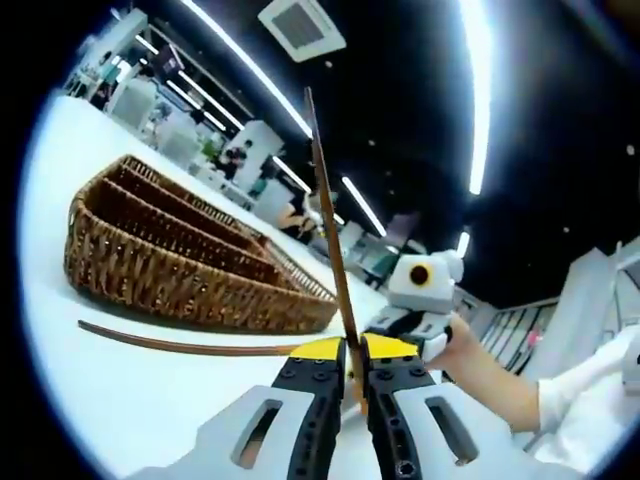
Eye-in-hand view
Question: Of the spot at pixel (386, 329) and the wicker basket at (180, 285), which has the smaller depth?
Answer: wicker basket at (180, 285)

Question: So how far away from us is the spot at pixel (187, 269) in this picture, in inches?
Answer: 4.3

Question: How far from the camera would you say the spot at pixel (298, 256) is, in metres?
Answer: 0.874

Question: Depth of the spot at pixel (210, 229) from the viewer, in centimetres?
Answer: 26.2

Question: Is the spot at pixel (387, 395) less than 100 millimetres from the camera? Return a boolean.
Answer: true

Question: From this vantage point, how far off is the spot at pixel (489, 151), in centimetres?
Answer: 169.4

